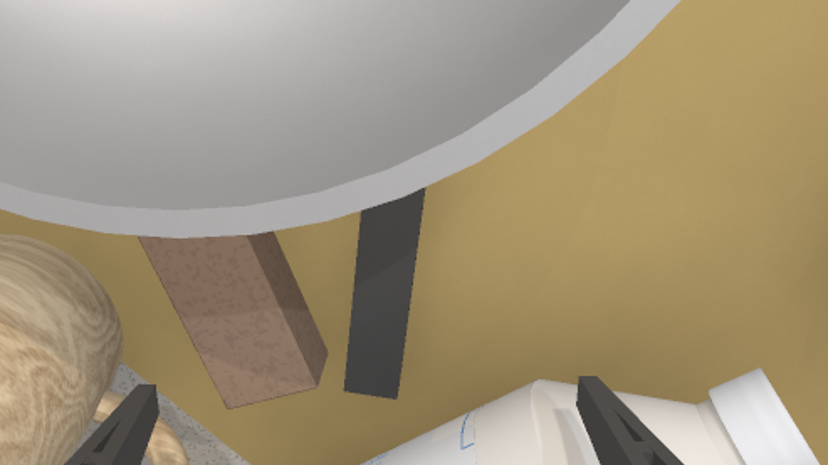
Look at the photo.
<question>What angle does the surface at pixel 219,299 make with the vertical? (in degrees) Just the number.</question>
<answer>90</answer>
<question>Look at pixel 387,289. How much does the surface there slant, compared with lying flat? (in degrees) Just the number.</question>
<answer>0</answer>
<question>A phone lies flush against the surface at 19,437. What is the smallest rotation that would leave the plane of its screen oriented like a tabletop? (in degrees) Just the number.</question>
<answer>89</answer>
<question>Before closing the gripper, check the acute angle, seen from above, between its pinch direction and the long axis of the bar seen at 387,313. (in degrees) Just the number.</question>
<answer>84</answer>
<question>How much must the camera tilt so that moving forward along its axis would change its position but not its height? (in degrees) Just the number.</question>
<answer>65</answer>
